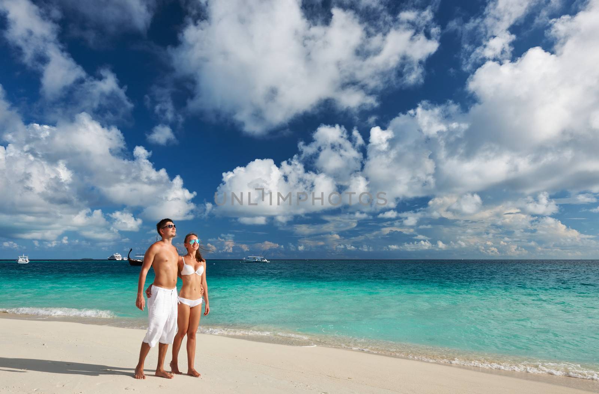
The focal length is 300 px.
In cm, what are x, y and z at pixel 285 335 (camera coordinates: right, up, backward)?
(-45, -452, -986)

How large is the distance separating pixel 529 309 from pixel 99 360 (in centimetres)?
1796

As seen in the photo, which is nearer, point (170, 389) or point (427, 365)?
point (170, 389)

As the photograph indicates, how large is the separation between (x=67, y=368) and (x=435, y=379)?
658 cm

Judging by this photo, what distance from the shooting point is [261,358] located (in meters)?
6.66

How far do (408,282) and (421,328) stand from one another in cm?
2234

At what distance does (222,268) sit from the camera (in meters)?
79.5

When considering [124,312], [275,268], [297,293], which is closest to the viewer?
[124,312]

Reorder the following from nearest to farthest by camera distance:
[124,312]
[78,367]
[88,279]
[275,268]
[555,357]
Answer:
[78,367]
[555,357]
[124,312]
[88,279]
[275,268]

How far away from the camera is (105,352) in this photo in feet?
20.2

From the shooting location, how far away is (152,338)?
4215mm

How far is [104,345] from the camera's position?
6.80 metres

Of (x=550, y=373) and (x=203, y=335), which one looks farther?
(x=203, y=335)

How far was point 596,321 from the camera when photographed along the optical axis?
12500 mm

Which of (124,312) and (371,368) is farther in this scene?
(124,312)

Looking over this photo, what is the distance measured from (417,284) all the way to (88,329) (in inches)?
1104

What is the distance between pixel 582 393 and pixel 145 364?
26.6 ft

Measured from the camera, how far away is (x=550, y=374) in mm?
7008

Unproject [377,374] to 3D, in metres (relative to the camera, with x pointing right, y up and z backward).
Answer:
(1.57, -3.56, -6.06)

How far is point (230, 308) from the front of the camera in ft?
49.4

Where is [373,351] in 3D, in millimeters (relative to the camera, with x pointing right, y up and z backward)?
(2014, -4222, -8273)

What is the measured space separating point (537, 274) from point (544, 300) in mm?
34421

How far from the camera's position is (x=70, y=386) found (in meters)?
4.07
